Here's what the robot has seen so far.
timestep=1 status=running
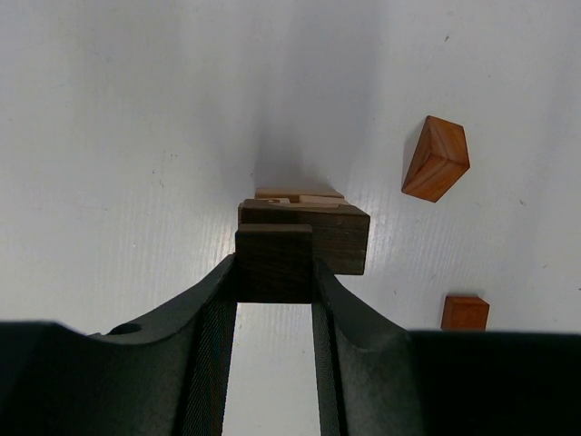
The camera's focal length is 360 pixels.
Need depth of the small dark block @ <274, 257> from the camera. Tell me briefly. Looks like 5.5 in.
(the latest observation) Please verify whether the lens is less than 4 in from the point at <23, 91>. no
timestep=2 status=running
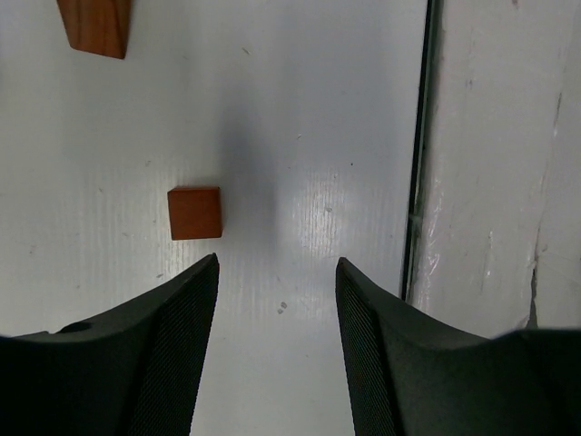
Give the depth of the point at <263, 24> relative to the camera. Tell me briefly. Somewhere near 8.1 in.
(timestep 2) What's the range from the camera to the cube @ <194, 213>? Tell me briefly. Depth: 8.3 in.
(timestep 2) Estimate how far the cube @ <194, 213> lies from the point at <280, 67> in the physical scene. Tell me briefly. 4.0 in or so.
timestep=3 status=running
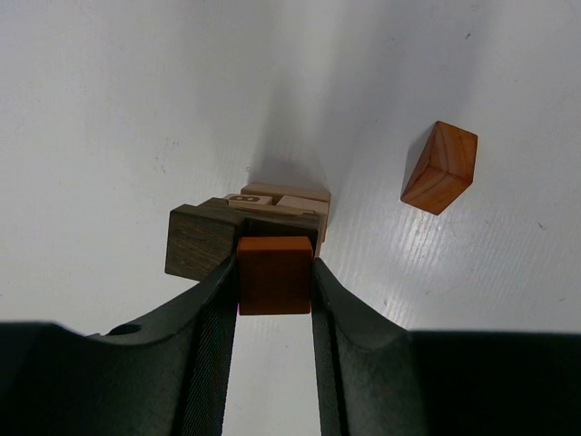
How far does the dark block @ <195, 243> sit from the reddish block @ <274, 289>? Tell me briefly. Somewhere around 1.6 in.
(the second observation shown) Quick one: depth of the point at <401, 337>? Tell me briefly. Roughly 2.7 in.
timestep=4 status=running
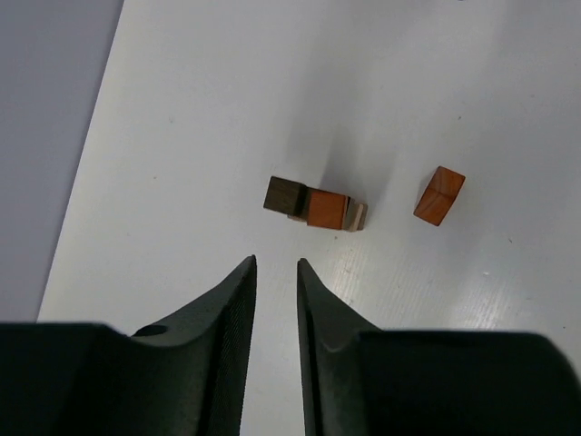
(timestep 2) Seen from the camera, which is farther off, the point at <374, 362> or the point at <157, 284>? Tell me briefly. The more distant is the point at <157, 284>.
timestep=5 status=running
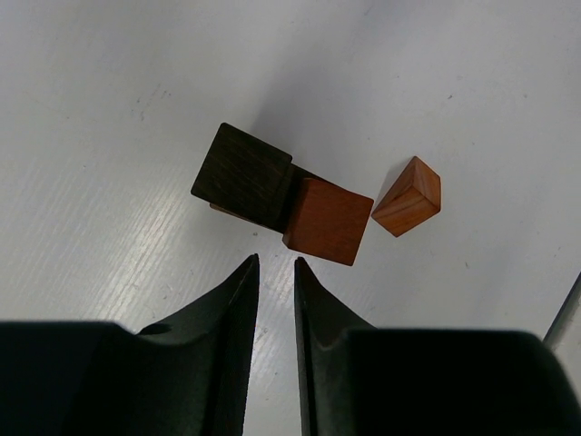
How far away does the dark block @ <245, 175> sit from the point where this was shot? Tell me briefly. I'd estimate 5.3 in.
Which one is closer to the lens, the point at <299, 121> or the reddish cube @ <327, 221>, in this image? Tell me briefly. I'd say the reddish cube @ <327, 221>.
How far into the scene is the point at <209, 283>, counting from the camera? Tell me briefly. I'd estimate 10.1 in.
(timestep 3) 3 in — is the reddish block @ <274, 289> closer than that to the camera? no
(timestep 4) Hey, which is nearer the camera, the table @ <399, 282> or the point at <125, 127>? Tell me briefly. It looks like the table @ <399, 282> is nearer.
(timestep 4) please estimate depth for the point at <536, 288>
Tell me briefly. Approximately 13.7 in.
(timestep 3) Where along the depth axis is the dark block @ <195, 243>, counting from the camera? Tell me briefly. Around 6.0 in.
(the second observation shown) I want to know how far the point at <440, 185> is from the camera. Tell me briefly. 9.3 in.
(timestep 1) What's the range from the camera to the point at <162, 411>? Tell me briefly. The depth is 2.5 in.
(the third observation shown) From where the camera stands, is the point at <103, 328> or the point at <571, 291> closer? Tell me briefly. The point at <571, 291> is closer.
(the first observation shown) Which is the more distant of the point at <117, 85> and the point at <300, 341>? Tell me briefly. The point at <300, 341> is the farther one.
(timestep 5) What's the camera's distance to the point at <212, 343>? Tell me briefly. The depth is 2.6 in.
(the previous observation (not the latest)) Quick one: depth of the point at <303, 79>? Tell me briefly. 16.9 in or so.
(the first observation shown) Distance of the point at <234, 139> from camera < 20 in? yes
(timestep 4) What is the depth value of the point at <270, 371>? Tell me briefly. Looks like 17.3 in.
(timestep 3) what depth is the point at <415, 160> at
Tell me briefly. 9.6 in, roughly.
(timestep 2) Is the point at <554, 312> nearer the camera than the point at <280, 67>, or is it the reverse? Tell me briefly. It's the point at <280, 67>.
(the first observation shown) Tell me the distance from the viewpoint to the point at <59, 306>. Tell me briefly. 10.7 in from the camera.
